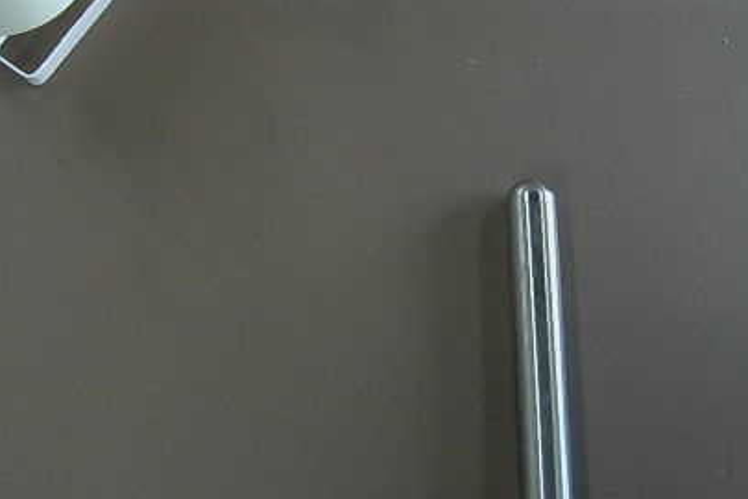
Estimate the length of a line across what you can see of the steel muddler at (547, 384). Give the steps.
True span ≈ 2.3 cm
Edges: (518, 386), (568, 384)
Apparent span = √((568 − 518)² + (386 − 384)²) = 50 px
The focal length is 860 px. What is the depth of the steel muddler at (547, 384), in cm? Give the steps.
Distance = focal length × true span / apparent span = 860 × 2.3 / 50 = 39.6 cm
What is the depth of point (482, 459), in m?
0.412
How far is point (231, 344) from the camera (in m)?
0.413
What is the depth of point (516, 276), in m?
0.416
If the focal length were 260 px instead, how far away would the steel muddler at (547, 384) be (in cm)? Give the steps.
Distance = focal length × true span / apparent span = 260 × 2.3 / 50 = 12.0 cm
